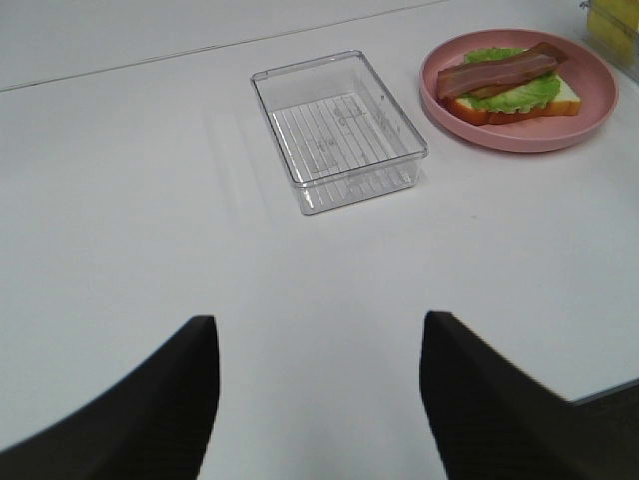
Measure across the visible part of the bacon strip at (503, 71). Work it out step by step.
True size: about 14.7 cm
Opposite edges: (438, 89), (565, 54)
Apparent size = sqrt((565 - 438)^2 + (89 - 54)^2) = 132 px
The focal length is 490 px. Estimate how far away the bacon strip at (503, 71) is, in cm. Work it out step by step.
Depth = focal length * true size / apparent size = 490 * 14.7 / 132 = 54.6 cm
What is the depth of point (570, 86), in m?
0.573
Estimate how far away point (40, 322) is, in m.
0.413
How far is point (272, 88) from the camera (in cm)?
57.1
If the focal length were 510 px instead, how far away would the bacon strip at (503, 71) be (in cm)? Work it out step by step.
Depth = focal length * true size / apparent size = 510 * 14.7 / 132 = 56.8 cm
